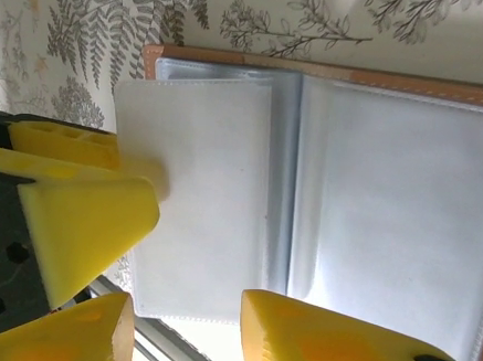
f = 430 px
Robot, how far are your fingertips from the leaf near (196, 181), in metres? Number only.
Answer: 0.066
